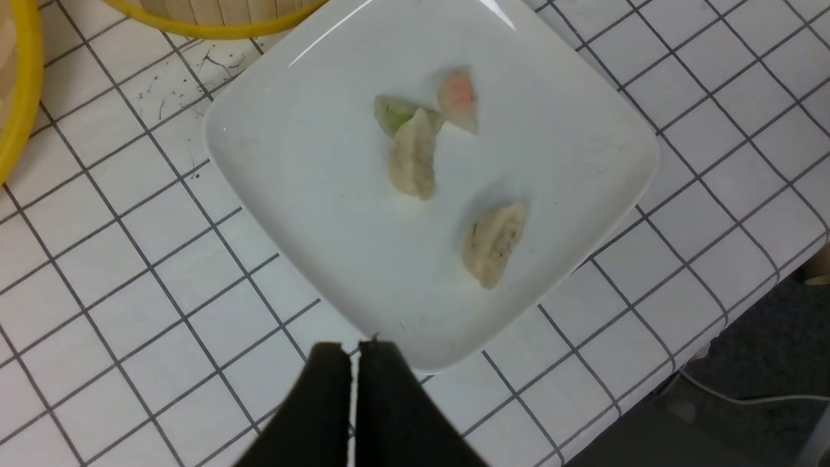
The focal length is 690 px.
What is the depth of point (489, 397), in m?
0.431
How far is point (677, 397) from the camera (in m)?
1.190
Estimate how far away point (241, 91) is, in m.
0.451
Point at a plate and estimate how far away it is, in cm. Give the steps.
Pixel: (427, 17)
Edge pixels: (307, 19), (555, 285)
Span in the image = sqrt((555 - 307)^2 + (285 - 19)^2) = 364 px
True span ≈ 23.6 cm
Distance = focal length * true span / span in the image = 690 * 23.6 / 364 = 44.7 cm
